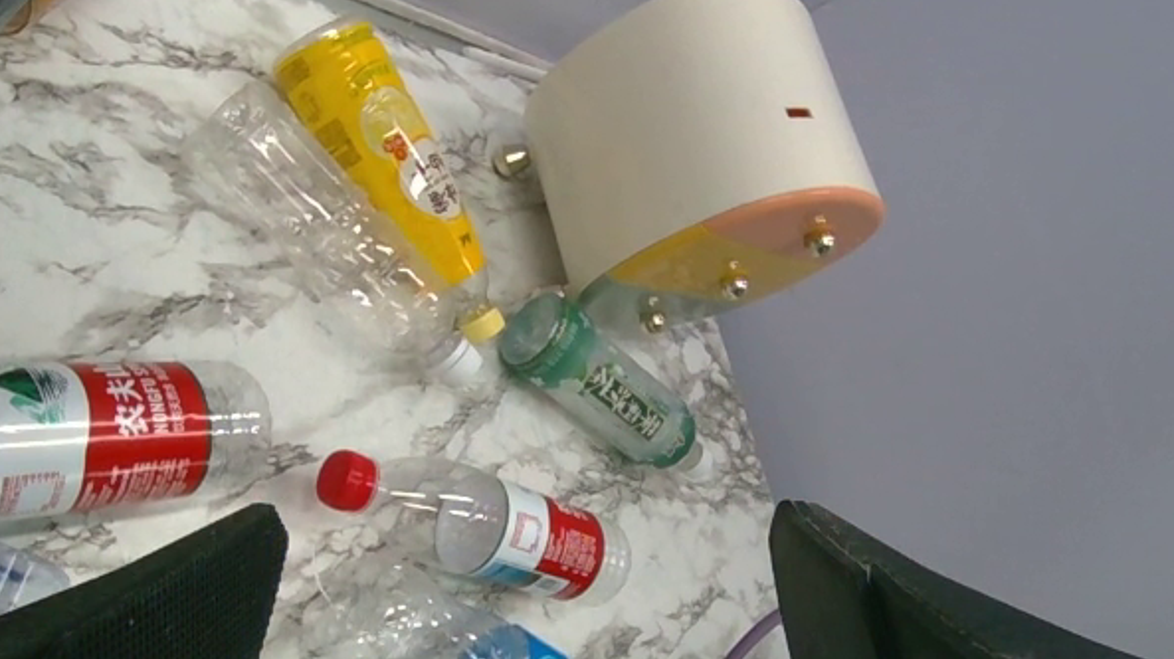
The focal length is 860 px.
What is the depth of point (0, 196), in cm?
39.8
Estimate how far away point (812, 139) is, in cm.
57.1
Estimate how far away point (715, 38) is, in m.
0.57
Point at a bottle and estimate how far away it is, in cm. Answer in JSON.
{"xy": [480, 529], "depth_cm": 50.5}
